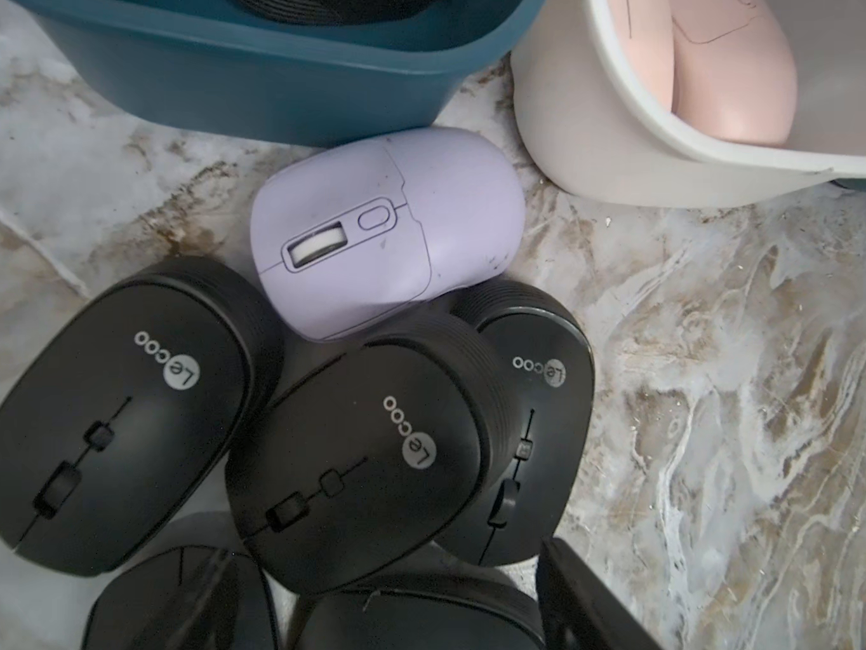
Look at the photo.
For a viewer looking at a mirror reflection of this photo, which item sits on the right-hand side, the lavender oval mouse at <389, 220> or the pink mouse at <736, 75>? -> the lavender oval mouse
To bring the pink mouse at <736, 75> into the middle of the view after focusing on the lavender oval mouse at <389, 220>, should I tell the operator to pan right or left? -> right
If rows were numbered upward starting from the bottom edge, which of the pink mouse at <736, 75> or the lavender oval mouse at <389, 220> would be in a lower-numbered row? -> the lavender oval mouse
